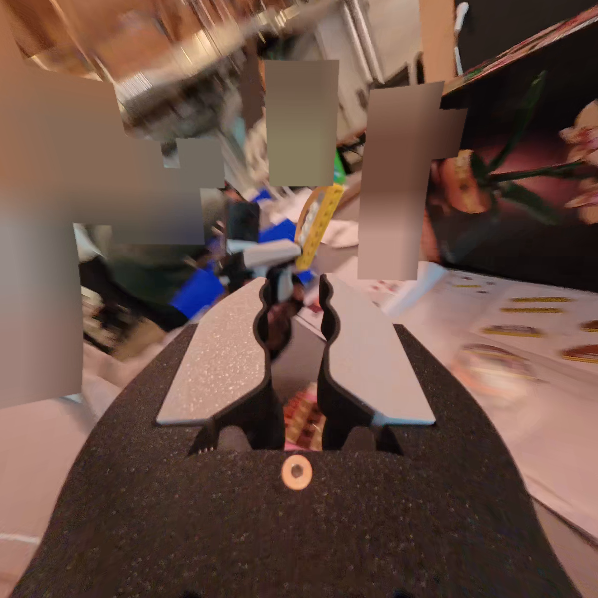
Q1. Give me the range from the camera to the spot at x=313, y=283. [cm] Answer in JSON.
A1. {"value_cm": 50.3}

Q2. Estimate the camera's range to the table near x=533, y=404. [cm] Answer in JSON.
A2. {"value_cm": 17.6}

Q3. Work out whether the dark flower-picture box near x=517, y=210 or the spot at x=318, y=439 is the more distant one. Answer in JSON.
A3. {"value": "dark flower-picture box near x=517, y=210"}

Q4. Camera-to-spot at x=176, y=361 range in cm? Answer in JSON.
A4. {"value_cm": 7.8}

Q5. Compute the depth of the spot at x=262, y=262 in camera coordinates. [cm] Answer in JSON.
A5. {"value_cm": 20.6}

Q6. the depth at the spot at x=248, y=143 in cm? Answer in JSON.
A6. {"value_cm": 120.8}

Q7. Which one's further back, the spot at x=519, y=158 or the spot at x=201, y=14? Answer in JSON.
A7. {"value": "spot at x=201, y=14"}

